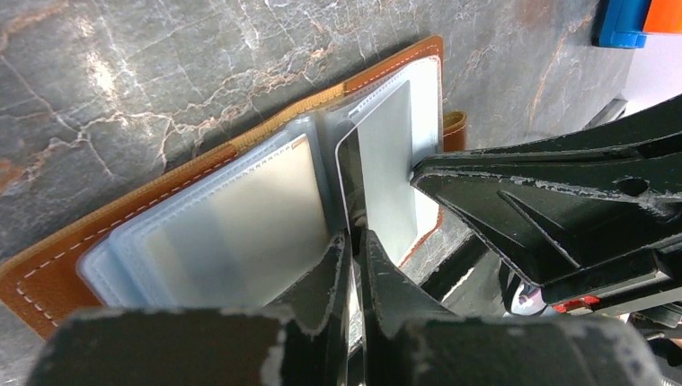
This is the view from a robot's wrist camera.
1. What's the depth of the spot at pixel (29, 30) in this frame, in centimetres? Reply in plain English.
The range from the camera to the spot at pixel (29, 30) is 7.6 cm.
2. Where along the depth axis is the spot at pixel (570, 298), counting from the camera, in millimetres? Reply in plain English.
The depth of the spot at pixel (570, 298) is 164 mm.
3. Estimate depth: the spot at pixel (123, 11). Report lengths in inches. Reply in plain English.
Measured from the camera, the spot at pixel (123, 11) is 3.3 in away.
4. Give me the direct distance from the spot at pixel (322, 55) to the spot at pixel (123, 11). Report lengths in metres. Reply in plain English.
Straight-line distance, the spot at pixel (322, 55) to the spot at pixel (123, 11): 0.058 m.
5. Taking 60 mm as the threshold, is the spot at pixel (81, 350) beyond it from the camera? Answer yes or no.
no
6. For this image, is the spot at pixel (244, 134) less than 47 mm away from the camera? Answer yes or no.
no
